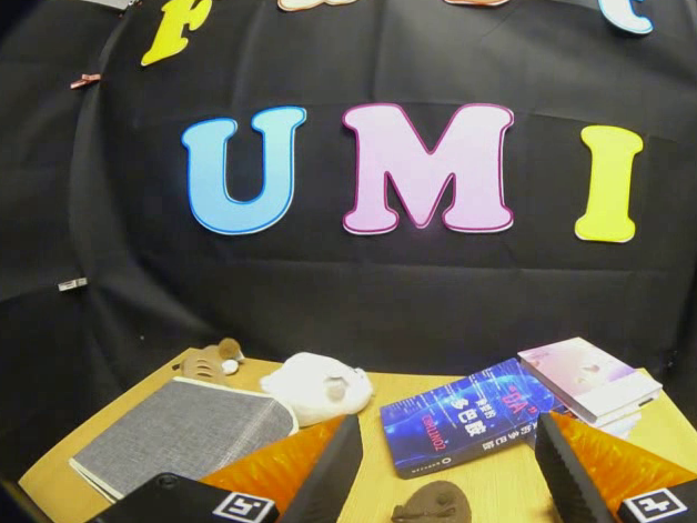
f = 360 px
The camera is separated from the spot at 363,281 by 82 cm.
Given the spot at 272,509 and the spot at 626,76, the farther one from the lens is the spot at 626,76.
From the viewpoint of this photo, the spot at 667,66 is 52 cm away.
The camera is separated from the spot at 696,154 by 56 cm.
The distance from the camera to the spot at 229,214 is 87 cm.
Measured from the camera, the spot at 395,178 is 75 cm away.
